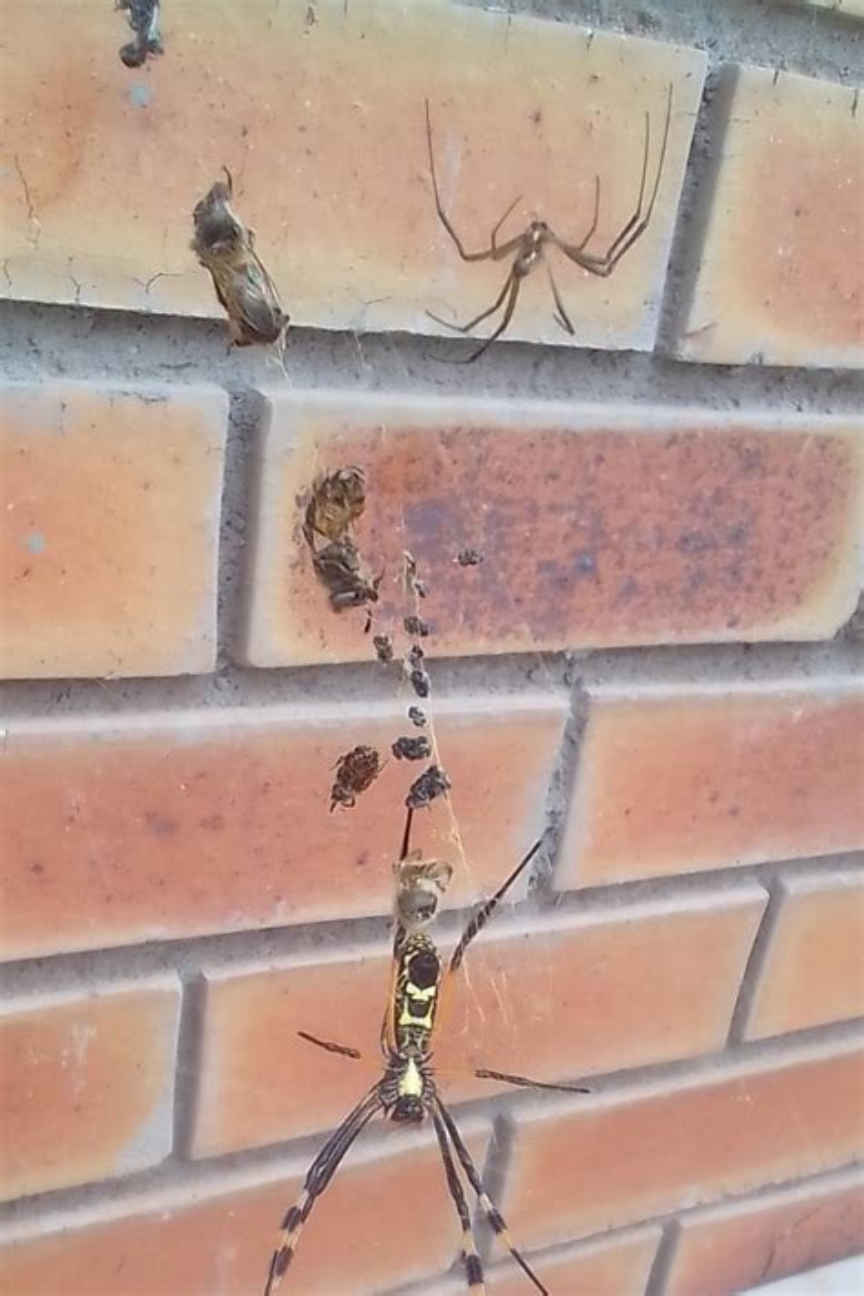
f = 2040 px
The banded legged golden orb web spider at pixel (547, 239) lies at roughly 25 inches from the camera.
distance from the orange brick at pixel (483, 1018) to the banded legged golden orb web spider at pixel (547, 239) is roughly 11 inches
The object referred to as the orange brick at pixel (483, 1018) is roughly 8 inches long.
